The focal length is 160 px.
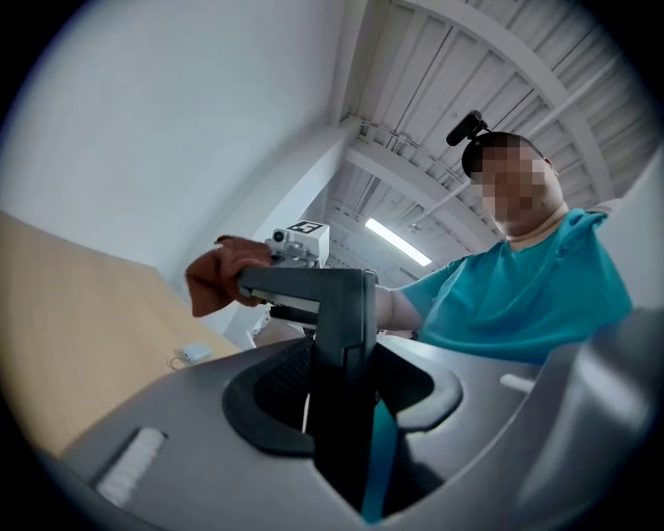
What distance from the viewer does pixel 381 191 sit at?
223.7 centimetres

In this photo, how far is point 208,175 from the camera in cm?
61.6

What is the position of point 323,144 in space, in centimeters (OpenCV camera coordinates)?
(-10.9, -106.0, 119.6)

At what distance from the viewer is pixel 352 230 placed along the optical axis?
3.312 metres

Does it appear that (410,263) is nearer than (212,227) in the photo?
No

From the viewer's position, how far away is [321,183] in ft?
4.909

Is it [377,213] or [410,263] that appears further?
[410,263]

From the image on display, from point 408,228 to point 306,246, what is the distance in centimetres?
194.1

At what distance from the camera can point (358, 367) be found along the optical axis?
0.246 ft

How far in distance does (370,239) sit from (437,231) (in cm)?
138.2

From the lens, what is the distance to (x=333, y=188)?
2.532m

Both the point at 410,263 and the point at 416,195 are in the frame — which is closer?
the point at 416,195

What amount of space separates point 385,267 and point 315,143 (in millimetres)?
3453

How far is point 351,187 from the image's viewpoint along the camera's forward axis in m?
2.482

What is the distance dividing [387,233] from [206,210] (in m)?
2.049

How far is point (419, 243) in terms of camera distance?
2.784 meters

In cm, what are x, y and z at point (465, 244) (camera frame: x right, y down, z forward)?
(209.0, -31.5, 210.1)
